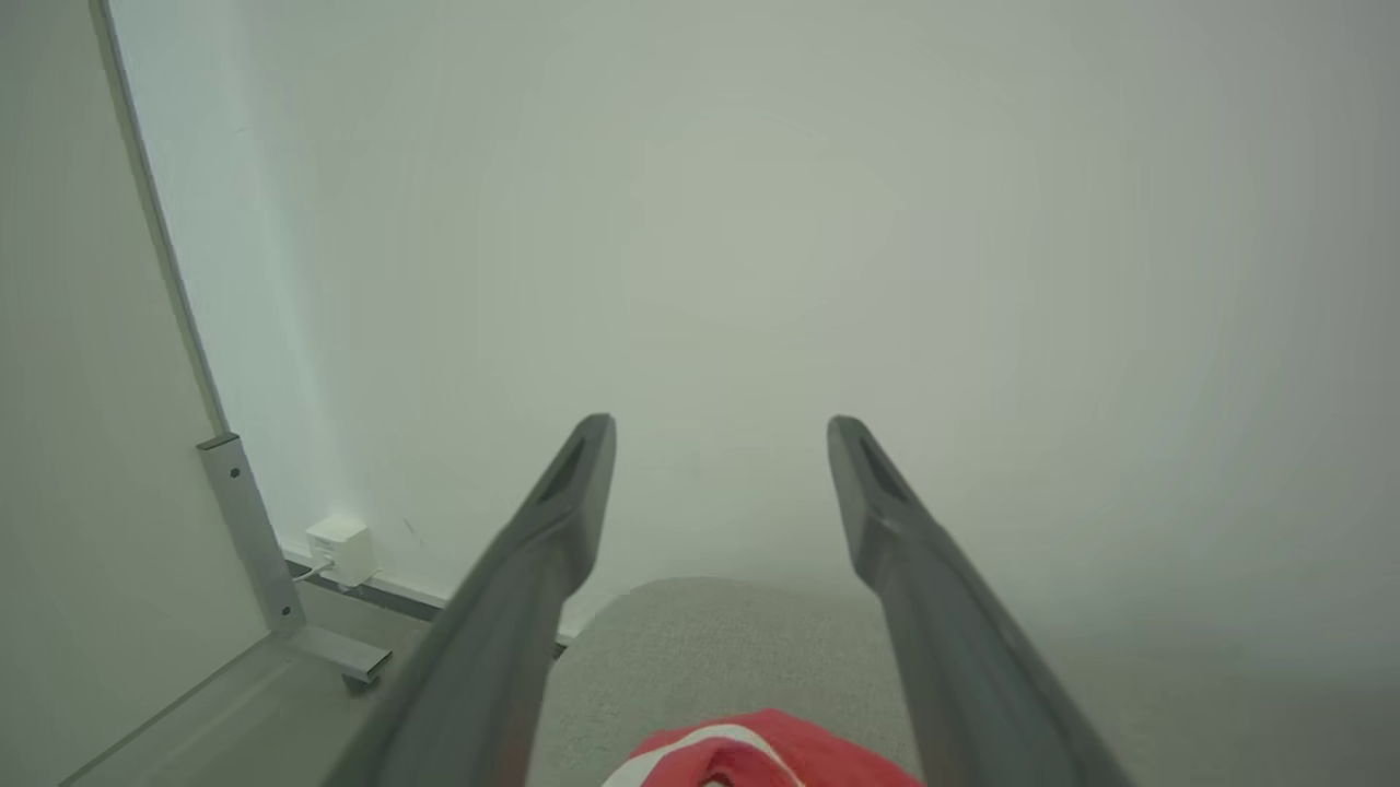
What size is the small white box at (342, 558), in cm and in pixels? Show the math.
True size ≈ 11.1 cm
Edge pixels: (333, 516), (349, 585)
Size in pixels = √((349 - 333)² + (585 - 516)²) = 71 px
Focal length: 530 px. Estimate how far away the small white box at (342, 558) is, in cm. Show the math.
Distance from the camera = focal length · true size / size in pixels = 530 · 11.1 / 71 = 82.9 cm
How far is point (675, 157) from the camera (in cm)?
50.1
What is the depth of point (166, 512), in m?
0.60
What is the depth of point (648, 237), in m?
0.53
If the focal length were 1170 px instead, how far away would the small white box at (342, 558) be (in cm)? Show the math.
Distance from the camera = focal length · true size / size in pixels = 1170 · 11.1 / 71 = 182.9 cm
